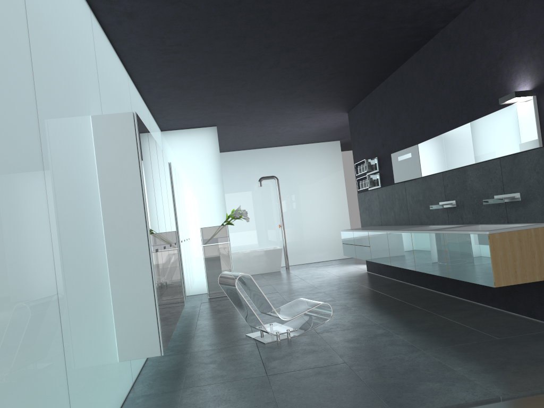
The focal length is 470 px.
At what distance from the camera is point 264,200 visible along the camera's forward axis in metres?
14.8

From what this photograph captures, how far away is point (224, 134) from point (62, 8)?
8.19 m

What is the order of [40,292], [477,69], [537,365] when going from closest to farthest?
[40,292] < [537,365] < [477,69]

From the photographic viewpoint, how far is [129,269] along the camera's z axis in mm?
4218

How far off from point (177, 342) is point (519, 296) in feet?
14.0

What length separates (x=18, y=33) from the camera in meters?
2.72

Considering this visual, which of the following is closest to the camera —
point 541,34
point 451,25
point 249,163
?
point 541,34

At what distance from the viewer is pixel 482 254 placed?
15.8ft

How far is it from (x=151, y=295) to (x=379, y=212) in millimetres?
6521

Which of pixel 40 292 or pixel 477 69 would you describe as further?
pixel 477 69

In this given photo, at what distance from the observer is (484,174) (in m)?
5.87

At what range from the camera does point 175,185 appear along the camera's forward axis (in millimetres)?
7795

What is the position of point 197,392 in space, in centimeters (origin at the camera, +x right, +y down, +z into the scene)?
(-66, 159, 421)

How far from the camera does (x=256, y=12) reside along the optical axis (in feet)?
17.3

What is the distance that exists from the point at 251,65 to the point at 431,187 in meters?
3.33

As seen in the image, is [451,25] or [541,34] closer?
[541,34]

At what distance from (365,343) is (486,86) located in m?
3.37

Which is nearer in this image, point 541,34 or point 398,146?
point 541,34

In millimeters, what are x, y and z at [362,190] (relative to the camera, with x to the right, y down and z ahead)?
(2071, -532, 10767)

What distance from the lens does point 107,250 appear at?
4.20 meters

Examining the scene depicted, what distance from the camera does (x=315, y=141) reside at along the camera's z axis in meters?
14.8

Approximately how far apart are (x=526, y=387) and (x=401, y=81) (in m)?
5.76

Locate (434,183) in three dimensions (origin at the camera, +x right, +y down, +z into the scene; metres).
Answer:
(2.49, -0.48, 7.19)
